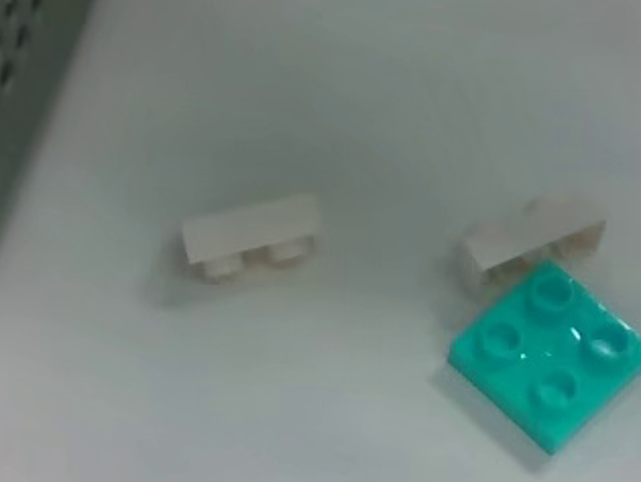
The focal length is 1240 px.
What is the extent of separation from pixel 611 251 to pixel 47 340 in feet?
0.43

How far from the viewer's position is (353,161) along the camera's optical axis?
0.30 meters

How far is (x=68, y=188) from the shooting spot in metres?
0.30

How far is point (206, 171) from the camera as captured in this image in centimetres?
30.3

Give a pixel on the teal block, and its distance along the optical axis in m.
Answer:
(552, 356), 0.270 m

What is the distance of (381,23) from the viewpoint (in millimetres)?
324

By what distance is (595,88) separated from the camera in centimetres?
31.3

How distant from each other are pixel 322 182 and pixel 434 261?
1.34 inches

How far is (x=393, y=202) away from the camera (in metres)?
0.30

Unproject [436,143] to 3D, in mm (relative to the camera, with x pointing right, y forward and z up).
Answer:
(28, 306, 24)

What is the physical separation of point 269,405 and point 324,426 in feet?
0.04

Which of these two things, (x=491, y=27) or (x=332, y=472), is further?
(x=491, y=27)

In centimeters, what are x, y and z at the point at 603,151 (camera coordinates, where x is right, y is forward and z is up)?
(6.8, 30.4, 2.1)

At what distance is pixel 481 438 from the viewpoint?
0.27 metres

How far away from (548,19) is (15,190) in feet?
0.46

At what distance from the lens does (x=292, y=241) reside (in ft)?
0.92

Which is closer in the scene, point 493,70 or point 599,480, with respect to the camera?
point 599,480
